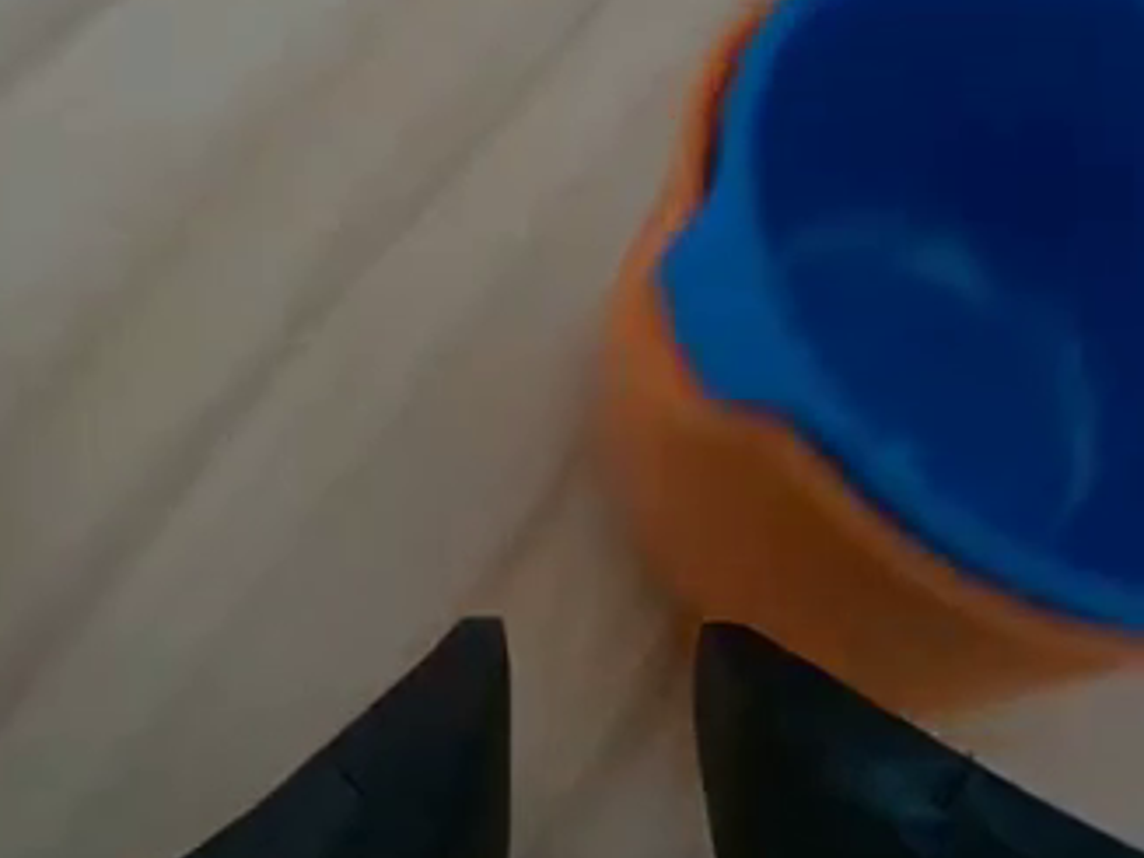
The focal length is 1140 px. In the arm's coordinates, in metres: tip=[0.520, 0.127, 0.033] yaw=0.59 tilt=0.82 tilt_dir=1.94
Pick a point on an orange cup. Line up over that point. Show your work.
Orange cup: pixel (788, 523)
Spot straight below the gripper: (536, 753)
Error right in the picture: about 0.015 m
Error up in the picture: about 0.013 m
Picture right, in the arm's axes = (cos(yaw), sin(yaw)) = (cos(0.59), sin(0.59)) = (0.831, 0.556)
Picture up, in the arm's axes = (-sin(yaw), cos(yaw)) = (-0.556, 0.831)
Move = error right * picture right + error up * picture up = 0.015 * (0.831, 0.556) + 0.013 * (-0.556, 0.831) = (0.005, 0.019) m
New position = tip + move = (0.520, 0.127) + (0.005, 0.019) = (0.525, 0.146) m
Distance to move = sqrt(0.005^2 + 0.019^2) = 0.01965 m
Lined up before moving (within 0.02 m)? 0.01965 < 0.02, so yes
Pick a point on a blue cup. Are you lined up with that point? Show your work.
Blue cup: pixel (1068, 330)
Spot straight below the gripper: (536, 753)
Error right in the picture: about 0.064 m
Error up in the picture: about 0.051 m
Picture right, in the arm's axes = (cos(yaw), sin(yaw)) = (cos(0.59), sin(0.59)) = (0.831, 0.556)
Picture up, in the arm's axes = (-sin(yaw), cos(yaw)) = (-0.556, 0.831)
Move = error right * picture right + error up * picture up = 0.064 * (0.831, 0.556) + 0.051 * (-0.556, 0.831) = (0.025, 0.078) m
New position = tip + move = (0.520, 0.127) + (0.025, 0.078) = (0.545, 0.205) m
Distance to move = sqrt(0.025^2 + 0.078^2) = 0.082 m
Lined up (within 0.02 m)? 0.082 >= 0.02, so no
